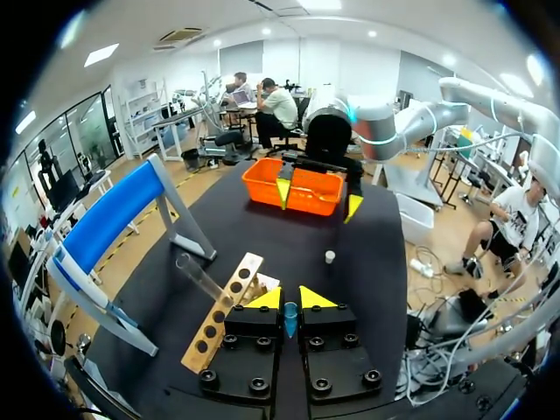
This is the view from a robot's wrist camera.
Farther one, the spot at pixel (403, 103) or the spot at pixel (378, 154)? Answer: The spot at pixel (403, 103)
I want to know how far the spot at pixel (297, 65) is from the camera. No need to be exact. Answer: 3.7 m
farther from camera: the spot at pixel (262, 66) or the spot at pixel (430, 176)? Answer: The spot at pixel (262, 66)
How far apart, point to point, are the spot at pixel (409, 86) and the spot at pixel (403, 103)? No need to be exact. Answer: 0.7 m
dist the spot at pixel (297, 65) to the spot at pixel (378, 154)? No need to be exact. Answer: 5.2 m
Say which is nearer to the lens: the spot at pixel (341, 269) or the spot at pixel (409, 86). Answer: The spot at pixel (341, 269)
